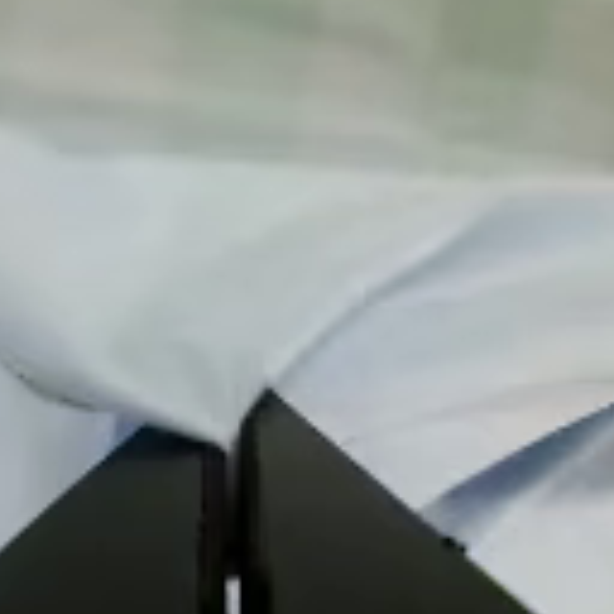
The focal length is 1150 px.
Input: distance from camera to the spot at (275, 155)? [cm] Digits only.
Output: 29.8
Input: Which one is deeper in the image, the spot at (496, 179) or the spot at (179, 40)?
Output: spot at (496, 179)
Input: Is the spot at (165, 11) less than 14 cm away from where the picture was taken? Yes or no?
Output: No
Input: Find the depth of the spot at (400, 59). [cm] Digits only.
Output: 31.4
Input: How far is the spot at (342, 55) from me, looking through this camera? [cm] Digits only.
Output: 30.3
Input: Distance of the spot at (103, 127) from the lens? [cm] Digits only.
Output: 26.8
